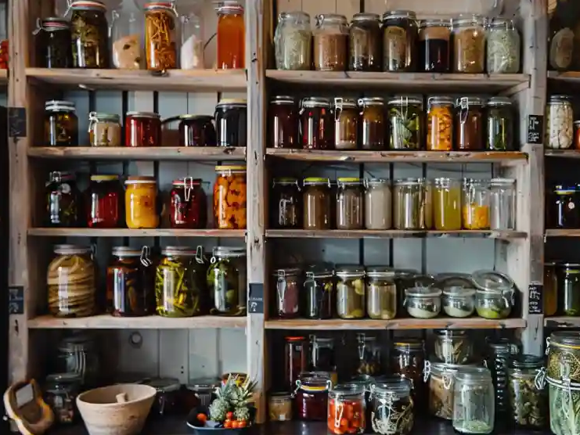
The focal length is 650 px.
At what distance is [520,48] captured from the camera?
2.18 meters

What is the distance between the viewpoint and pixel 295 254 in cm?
244

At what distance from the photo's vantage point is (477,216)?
7.26ft

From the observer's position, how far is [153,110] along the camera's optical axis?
2.43m

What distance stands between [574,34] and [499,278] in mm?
879

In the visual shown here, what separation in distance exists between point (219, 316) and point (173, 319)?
0.15 meters

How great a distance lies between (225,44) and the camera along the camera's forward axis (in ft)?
7.29

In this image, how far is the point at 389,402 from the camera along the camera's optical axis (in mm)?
1996

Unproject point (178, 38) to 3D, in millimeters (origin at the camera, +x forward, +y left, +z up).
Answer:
(2329, 398, 638)

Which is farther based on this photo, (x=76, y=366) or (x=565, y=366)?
(x=76, y=366)

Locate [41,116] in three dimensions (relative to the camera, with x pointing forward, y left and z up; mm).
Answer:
(2296, 866, 353)

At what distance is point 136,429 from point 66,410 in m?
0.30

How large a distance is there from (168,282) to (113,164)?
537 millimetres

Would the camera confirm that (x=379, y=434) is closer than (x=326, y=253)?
Yes

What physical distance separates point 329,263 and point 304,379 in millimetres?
467

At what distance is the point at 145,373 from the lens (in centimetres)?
247

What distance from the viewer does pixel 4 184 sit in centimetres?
218

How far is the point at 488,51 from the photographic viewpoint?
218 centimetres

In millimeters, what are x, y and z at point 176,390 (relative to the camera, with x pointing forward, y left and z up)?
(2297, 398, -607)

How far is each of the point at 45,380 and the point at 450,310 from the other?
1.42m
